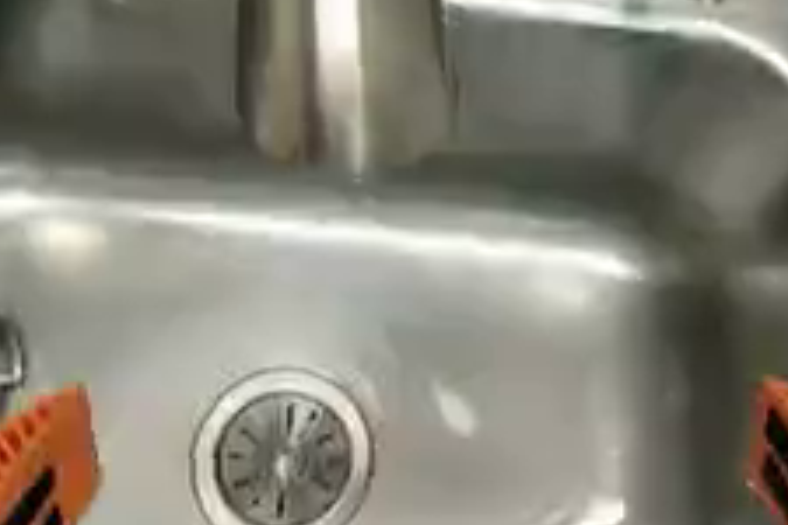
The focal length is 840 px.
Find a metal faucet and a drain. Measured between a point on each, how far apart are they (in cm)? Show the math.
Metal faucet: at (341, 36), depth ≈ 17.8 cm
Drain: at (281, 456), depth ≈ 53.5 cm
Difference in the image plane ≈ 20.6 cm
Depth difference = 53.5 - 17.8 = 35.7 cm
Distance = √(difference in the image plane² + depth difference²) = √(20.6² + 35.7²) = 41.2 cm
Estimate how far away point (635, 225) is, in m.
0.55
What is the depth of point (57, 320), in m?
0.55
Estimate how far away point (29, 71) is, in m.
0.50
